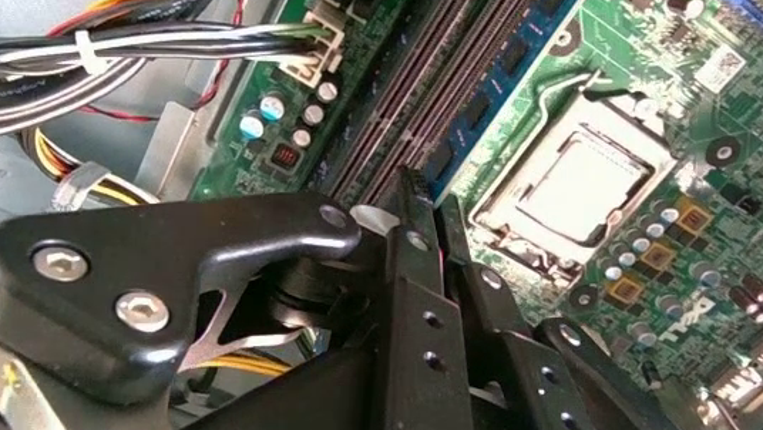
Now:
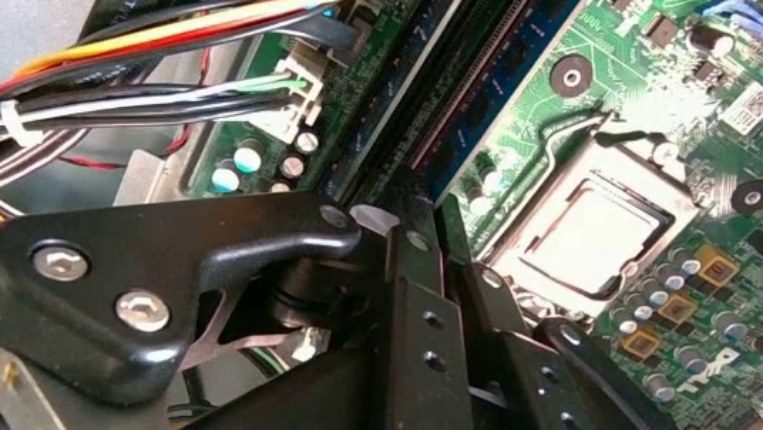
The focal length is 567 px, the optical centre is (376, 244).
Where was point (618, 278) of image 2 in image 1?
[604, 226]
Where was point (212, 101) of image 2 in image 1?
[251, 41]
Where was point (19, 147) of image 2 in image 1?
[86, 74]
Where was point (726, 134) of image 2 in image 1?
[700, 92]
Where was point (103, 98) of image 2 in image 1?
[162, 31]
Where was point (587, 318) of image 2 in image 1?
[576, 265]
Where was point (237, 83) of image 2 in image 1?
[271, 26]
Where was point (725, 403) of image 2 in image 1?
[702, 352]
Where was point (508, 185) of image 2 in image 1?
[505, 138]
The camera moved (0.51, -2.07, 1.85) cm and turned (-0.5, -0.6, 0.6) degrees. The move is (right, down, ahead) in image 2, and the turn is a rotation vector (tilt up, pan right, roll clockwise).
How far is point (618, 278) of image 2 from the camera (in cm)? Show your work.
Same point in image 1: (604, 226)
Lens distortion: small
Corrected for the turn = (604, 226) rotated by (0.5, 0.6, -0.6) degrees = (611, 219)
Shift in y = 219 - 278 = -59 px
Pixels from centre = 219 - 244 = -25 px
Depth = (focal length * move down - pixels from centre * move ahead) / shift = (567 * (-2.07) - (-25) * 1.85) / (-59) = (-1173.69 - (-46.25)) / (-59) = -1127.44 / (-59) = 19.1 cm
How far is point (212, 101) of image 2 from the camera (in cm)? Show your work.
Same point in image 1: (251, 41)
Lens distortion: small
Corrected for the turn = (251, 41) rotated by (0.5, 0.6, -0.6) degrees = (255, 37)
Shift in y = 37 - 101 = -64 px
Pixels from centre = 37 - 244 = -207 px
Depth = (focal length * move down - pixels from centre * move ahead) / shift = (567 * (-2.07) - (-207) * 1.85) / (-64) = (-1173.69 - (-382.95)) / (-64) = -790.74 / (-64) = 12.4 cm
